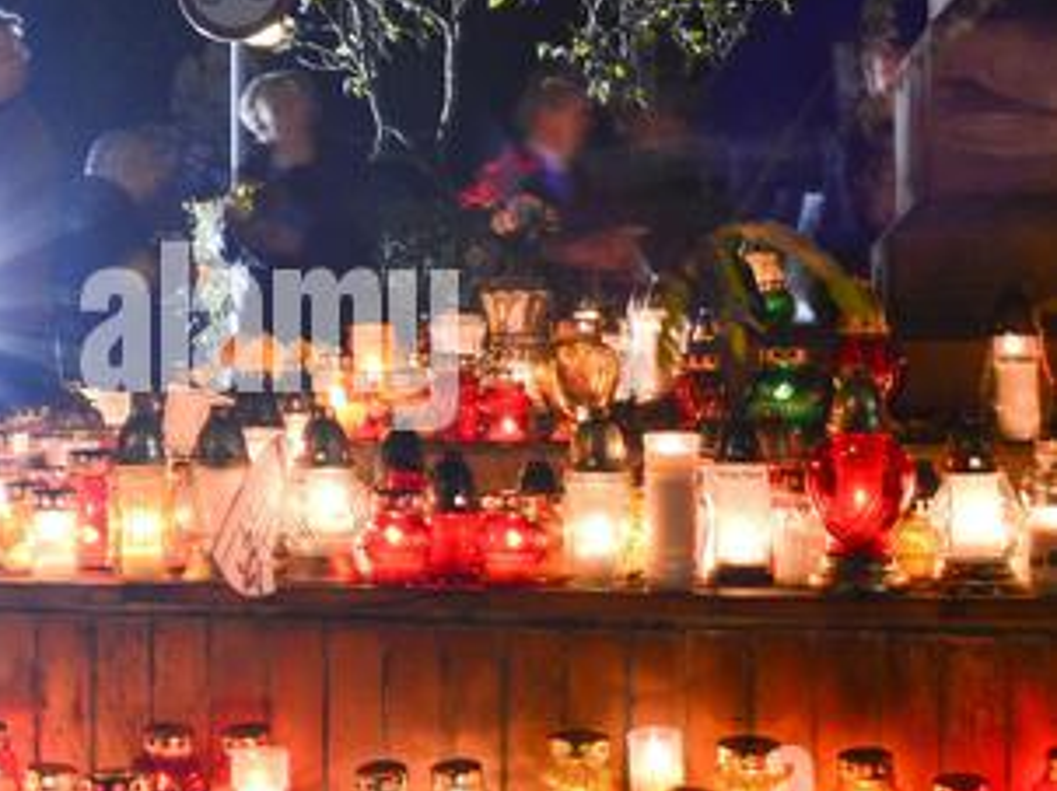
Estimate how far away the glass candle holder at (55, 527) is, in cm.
401.2
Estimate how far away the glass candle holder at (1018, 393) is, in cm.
446.5
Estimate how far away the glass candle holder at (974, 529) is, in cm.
360.2
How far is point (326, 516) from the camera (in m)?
3.951
